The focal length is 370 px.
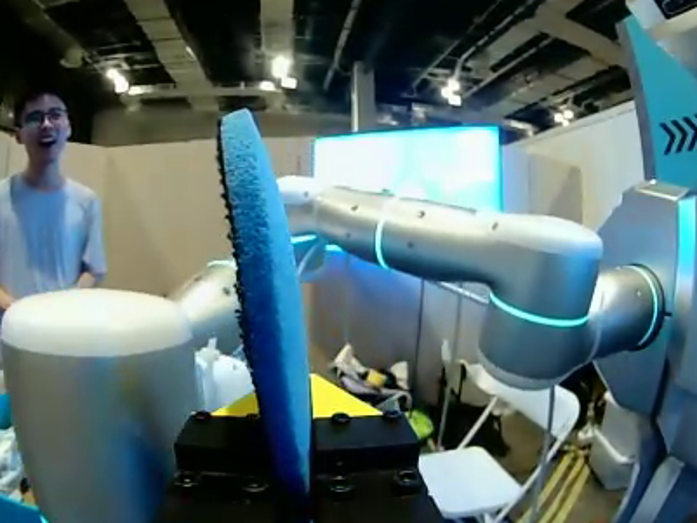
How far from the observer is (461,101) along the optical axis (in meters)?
5.80

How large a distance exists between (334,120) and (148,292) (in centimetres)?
495.6

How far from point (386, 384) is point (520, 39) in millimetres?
4850

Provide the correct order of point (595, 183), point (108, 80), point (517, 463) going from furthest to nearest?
point (108, 80) → point (595, 183) → point (517, 463)

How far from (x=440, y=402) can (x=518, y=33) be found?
467.3 cm

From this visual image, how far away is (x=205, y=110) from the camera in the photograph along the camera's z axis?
19.623ft

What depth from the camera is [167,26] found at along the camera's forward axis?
13.006 ft

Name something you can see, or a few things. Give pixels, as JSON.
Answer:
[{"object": "insole", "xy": [263, 313]}]

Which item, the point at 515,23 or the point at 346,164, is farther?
the point at 515,23

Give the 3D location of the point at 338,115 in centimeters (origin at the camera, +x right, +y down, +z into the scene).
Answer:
(-14.4, -261.1, 624.1)

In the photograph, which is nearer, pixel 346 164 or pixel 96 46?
pixel 346 164

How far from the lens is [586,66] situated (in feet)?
14.22

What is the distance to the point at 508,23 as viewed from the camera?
149.88 inches

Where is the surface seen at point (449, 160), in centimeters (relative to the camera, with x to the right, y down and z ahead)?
(50.9, -48.8, 172.9)

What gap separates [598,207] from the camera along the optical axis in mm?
2506

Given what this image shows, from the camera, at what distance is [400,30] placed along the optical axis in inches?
171.83

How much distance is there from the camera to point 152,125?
585.4cm

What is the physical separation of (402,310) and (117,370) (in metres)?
2.27
